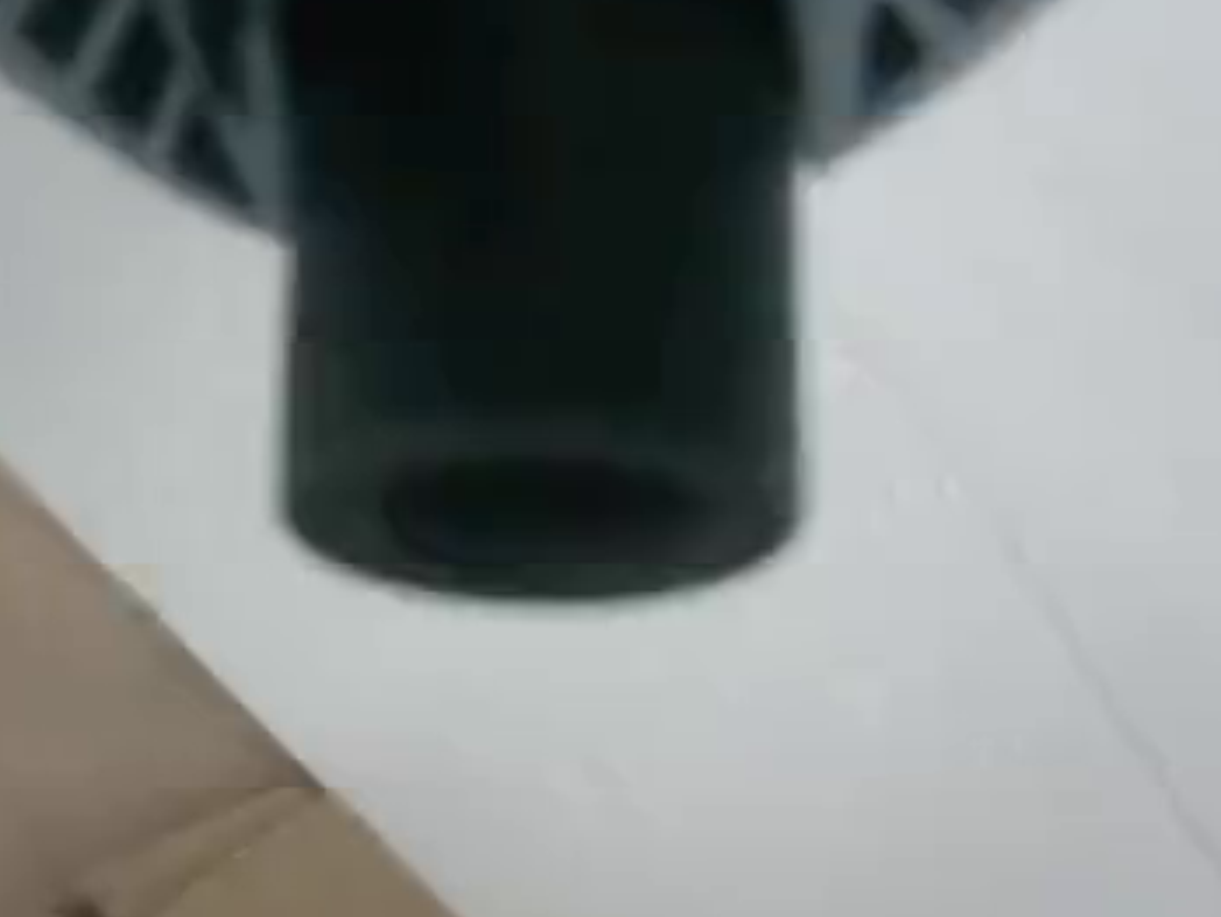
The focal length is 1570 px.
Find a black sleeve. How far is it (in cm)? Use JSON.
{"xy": [540, 313], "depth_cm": 5.8}
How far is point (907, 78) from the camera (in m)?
0.062
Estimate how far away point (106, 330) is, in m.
0.306
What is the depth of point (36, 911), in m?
0.274
